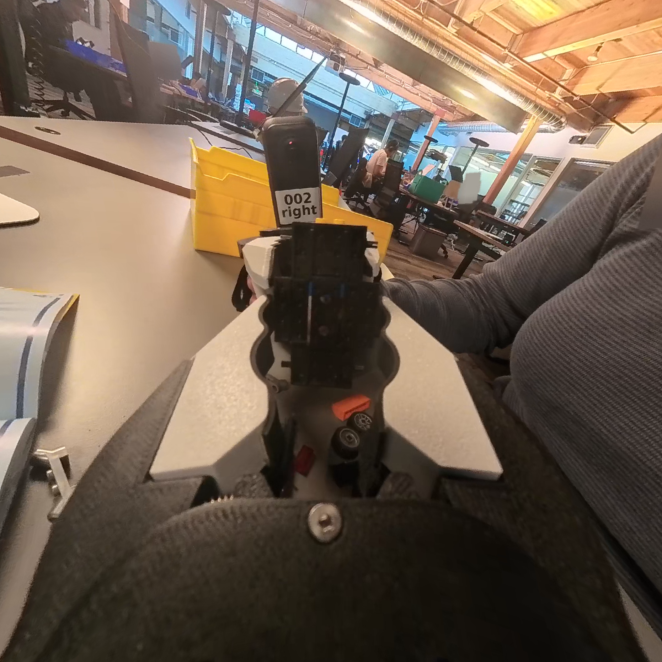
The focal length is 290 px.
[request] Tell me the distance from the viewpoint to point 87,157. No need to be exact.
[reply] About 50 centimetres
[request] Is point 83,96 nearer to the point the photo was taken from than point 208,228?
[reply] No
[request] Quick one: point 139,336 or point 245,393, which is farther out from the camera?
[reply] Point 139,336
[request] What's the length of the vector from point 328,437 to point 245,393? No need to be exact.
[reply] About 14 centimetres
